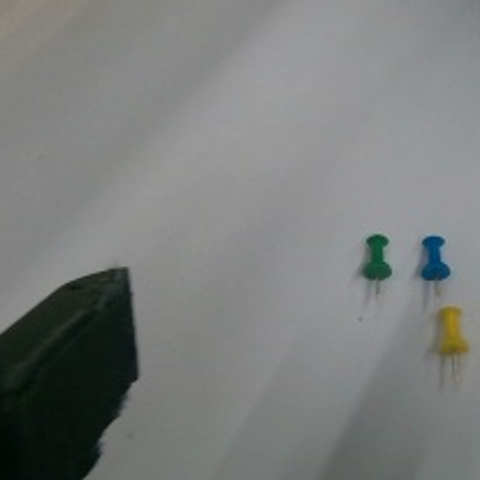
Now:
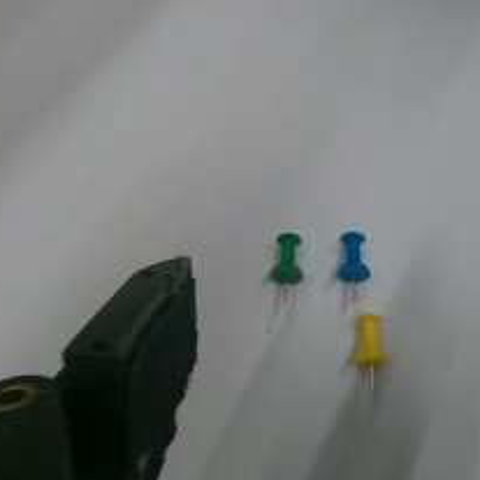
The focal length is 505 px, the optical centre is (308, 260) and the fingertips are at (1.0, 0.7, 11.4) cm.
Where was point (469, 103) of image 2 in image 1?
out of view
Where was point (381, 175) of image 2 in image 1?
[457, 186]
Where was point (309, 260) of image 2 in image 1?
[396, 259]
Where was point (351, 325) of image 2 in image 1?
[433, 317]
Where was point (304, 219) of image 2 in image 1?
[390, 222]
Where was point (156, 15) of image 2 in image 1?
[250, 42]
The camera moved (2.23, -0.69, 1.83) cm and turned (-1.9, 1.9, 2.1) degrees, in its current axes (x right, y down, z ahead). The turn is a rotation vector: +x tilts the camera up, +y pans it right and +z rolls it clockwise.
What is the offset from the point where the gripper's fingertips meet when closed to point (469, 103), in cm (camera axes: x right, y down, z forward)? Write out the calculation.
Same point in image 1: out of view, so can't triangulate
Depth ≈ 17.6 cm
Right of the camera = (x - centre x) * depth / focal length = (469 - 308) * 17.6 / 505 = 5.6 cm
Down from the camera = (y - centre y) * depth / focal length = (103 - 260) * 17.6 / 505 = -5.5 cm
Offset = (right, down, depth) - fingertips = (5.6, -5.5, 17.6) - (1.0, 0.7, 11.4) = (4.6, -6.2, 6.2) cm
Is that point where the fingertips would close? no
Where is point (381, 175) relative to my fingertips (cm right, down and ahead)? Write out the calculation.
Same point in image 1: (457, 186)
Lens distortion: small
Corrected for the turn = (457, 186) rotated by (1.9, -1.9, -2.1) degrees = (437, 164)
Parallax in x = 437 - 381 = 56 px
Pixels from centre = 437 - 308 = 129 px
Depth = (focal length * move right - pixels from centre * move ahead) / parallax = (505 * 2.23 - 129 * 1.83) / 56 = (1126.15 - 236.07) / 56 = 890.08 / 56 = 15.9 cm
Right of the camera = (x - centre x) * depth / focal length = (381 - 308) * 15.9 / 505 = 2.3 cm
Down from the camera = (y - centre y) * depth / focal length = (175 - 260) * 15.9 / 505 = -2.7 cm
Offset = (right, down, depth) - fingertips = (2.3, -2.7, 15.9) - (1.0, 0.7, 11.4) = (1.3, -3.4, 4.5) cm
Is that point where the fingertips would close? no
